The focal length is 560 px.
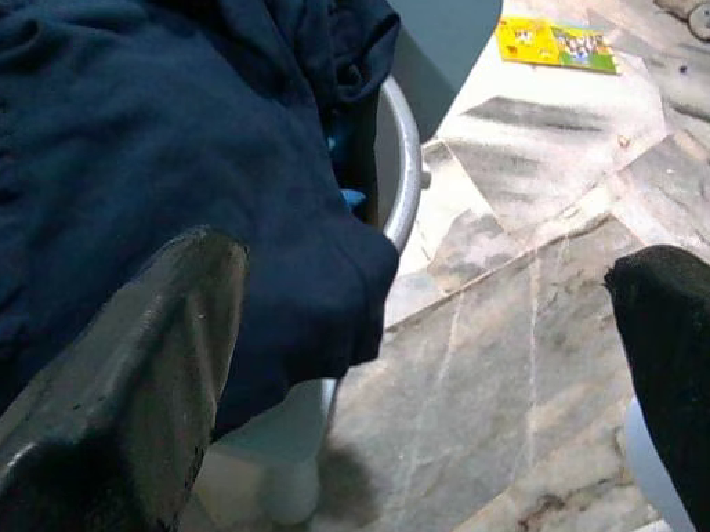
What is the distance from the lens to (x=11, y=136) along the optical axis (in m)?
0.248

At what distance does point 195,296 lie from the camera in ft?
0.256

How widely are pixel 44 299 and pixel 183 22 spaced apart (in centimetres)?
17.6

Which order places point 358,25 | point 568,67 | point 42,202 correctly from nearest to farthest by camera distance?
point 42,202 < point 358,25 < point 568,67

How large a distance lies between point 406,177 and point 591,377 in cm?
70.2

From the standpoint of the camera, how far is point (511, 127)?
3.740 feet

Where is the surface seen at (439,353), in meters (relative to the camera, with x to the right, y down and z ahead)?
(0.135, 0.138, 0.882)

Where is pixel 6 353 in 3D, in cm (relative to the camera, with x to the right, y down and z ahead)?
(-13.3, 3.3, 22.0)

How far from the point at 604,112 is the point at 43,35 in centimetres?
119.8

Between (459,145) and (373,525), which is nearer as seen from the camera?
(373,525)

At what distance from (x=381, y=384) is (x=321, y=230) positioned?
58.0 centimetres

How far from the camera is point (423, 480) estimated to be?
2.577 ft

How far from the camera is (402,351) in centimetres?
87.4

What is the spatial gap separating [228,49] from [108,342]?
292 mm

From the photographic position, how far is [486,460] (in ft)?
2.655

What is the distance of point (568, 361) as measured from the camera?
0.904 m

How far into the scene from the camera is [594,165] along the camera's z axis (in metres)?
1.123

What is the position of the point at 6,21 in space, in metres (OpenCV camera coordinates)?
(-0.169, -0.119, 0.272)

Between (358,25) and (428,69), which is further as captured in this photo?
(428,69)

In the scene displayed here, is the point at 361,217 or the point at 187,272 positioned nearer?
the point at 187,272

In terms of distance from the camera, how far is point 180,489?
0.251 feet

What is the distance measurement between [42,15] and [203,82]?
0.082m

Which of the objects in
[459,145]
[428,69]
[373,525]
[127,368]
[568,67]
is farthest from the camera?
[568,67]
